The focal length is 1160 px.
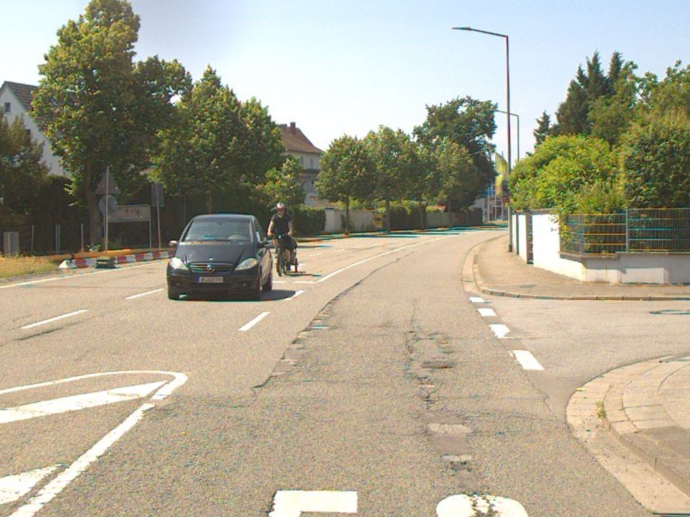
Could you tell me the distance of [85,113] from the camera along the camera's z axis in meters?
48.7

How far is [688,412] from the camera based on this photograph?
8989 mm

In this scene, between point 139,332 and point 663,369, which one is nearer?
point 663,369

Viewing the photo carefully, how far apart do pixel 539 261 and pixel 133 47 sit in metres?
23.9

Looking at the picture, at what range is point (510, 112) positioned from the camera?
4662cm

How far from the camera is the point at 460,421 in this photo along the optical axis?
9.05 metres

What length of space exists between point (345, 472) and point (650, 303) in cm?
1326

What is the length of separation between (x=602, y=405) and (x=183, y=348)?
19.1ft

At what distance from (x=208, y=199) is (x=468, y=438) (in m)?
56.6

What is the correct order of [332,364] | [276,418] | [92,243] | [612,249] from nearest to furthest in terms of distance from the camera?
[276,418] < [332,364] < [612,249] < [92,243]

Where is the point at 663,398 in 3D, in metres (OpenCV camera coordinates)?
(2.65, 1.11, 9.66)

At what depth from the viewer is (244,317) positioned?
722 inches

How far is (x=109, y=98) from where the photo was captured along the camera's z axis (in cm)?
4986

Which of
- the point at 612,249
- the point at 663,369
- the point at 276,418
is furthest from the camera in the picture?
the point at 612,249

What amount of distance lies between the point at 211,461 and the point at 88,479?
0.85m

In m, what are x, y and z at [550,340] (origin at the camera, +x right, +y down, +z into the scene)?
(2.56, 0.97, 14.46)

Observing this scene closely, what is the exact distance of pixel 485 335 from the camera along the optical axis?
1511 cm

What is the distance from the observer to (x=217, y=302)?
21.5 metres

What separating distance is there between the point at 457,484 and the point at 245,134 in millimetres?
55711

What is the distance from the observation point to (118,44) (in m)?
48.5

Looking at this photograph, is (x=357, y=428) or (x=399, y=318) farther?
(x=399, y=318)

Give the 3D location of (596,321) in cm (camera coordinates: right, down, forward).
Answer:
(354, 85, 1632)

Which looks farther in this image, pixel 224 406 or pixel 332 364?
pixel 332 364
